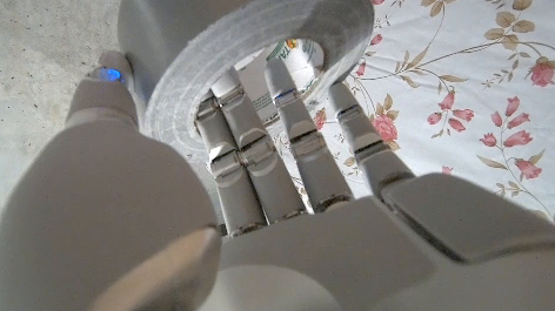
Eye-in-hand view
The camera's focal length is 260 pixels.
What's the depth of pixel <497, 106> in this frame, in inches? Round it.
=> 16 in
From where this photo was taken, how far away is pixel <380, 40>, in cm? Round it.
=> 52 cm
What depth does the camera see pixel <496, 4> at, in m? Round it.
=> 0.41 m
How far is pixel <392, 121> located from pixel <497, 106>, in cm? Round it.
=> 14 cm
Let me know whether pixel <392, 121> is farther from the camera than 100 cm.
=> no
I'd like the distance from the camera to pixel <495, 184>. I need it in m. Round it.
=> 0.42 m
